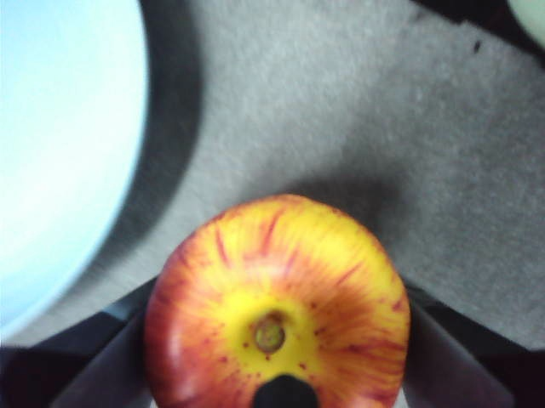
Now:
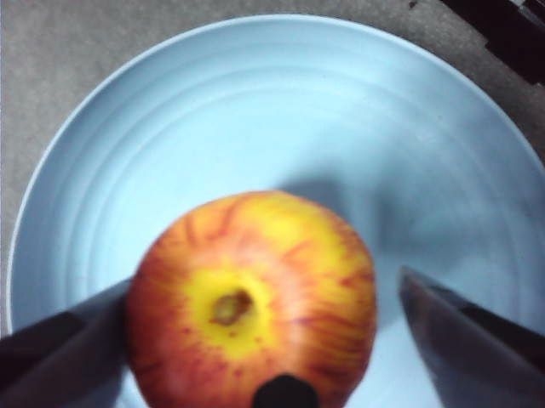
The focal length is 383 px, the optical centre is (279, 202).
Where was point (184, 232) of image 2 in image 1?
moved
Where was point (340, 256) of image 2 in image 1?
moved
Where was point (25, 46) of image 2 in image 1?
out of view
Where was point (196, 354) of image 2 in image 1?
moved
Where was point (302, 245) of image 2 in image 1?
moved
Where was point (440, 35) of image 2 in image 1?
out of view
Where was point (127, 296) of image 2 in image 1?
on the gripper
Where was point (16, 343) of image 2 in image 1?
on the gripper
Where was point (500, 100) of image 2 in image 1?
out of view
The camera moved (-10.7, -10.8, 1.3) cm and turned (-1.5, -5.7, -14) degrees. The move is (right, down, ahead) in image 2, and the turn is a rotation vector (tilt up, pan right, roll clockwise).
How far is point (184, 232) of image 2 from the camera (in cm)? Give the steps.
In image 1: it moved, so can't triangulate
Depth ≈ 9.6 cm
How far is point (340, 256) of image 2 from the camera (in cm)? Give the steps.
In image 1: it moved, so can't triangulate
Depth ≈ 8.8 cm
